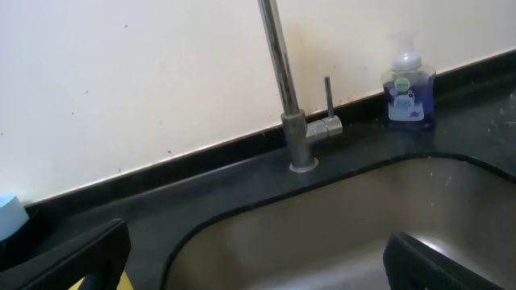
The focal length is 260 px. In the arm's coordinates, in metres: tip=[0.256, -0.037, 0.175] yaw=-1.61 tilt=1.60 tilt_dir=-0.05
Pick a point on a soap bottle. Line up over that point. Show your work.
Soap bottle: at (409, 89)
Where the gripper would land: below the picture
Gap right in the picture ≈ 0.211 m
Gap up in the picture ≈ 0.339 m
Picture right, in the arm's axes = (cos(yaw), sin(yaw)) = (cos(-1.61), sin(-1.61)) = (-0.039, -0.999)
Picture up, in the arm's axes = (-sin(yaw), cos(yaw)) = (0.999, -0.039)
Move = gap right · picture right + gap up · picture up = 0.211 · (-0.039, -0.999) + 0.339 · (0.999, -0.039) = (0.330, -0.224) m
Goal = tip + move = (0.256, -0.037) + (0.330, -0.224) = (0.586, -0.261) m
Length of the move = √(0.330² + (-0.224)²) = 0.399 m
Lined up already (within 0.02 m)? 0.399 ≥ 0.02, so no
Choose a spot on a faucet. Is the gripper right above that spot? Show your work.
Faucet: at (282, 89)
Where the gripper would land: below the picture
Gap right in the picture ≈ 0.022 m
Gap up in the picture ≈ 0.299 m
Picture right, in the arm's axes = (cos(yaw), sin(yaw)) = (cos(-1.61), sin(-1.61)) = (-0.039, -0.999)
Picture up, in the arm's axes = (-sin(yaw), cos(yaw)) = (0.999, -0.039)
Move = gap right · picture right + gap up · picture up = 0.022 · (-0.039, -0.999) + 0.299 · (0.999, -0.039) = (0.298, -0.034) m
Goal = tip + move = (0.256, -0.037) + (0.298, -0.034) = (0.554, -0.071) m
Length of the move = √(0.298² + (-0.034)²) = 0.300 m
Lined up (within 0.02 m)? 0.300 ≥ 0.02, so no
